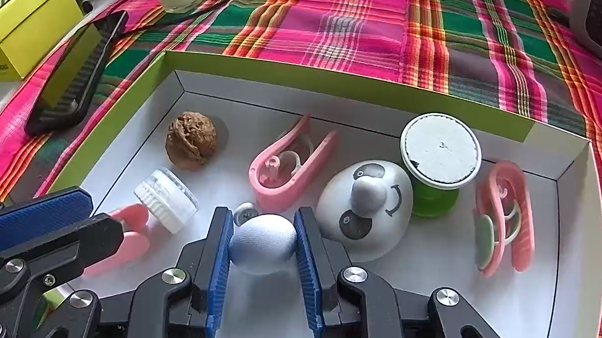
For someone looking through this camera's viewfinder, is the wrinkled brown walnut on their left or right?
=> left
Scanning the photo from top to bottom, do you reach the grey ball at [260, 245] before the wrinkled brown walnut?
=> no
